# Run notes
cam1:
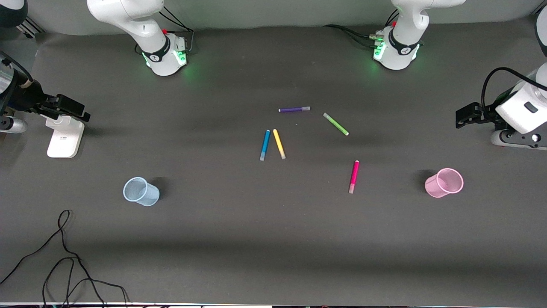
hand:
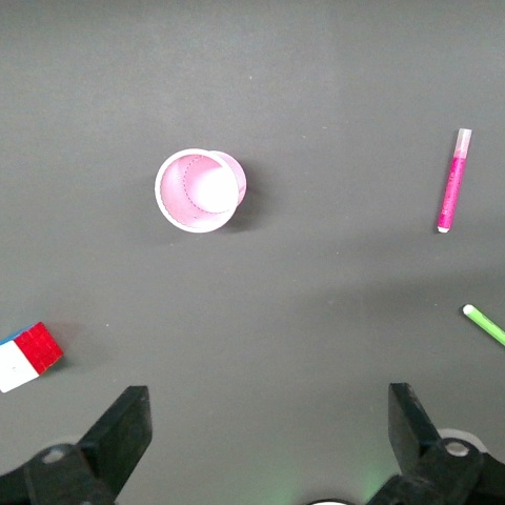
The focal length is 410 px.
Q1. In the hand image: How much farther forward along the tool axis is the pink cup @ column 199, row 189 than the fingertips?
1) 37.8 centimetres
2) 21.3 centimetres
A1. 1) 37.8 centimetres

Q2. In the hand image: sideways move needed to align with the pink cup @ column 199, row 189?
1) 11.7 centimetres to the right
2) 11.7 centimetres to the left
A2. 2) 11.7 centimetres to the left

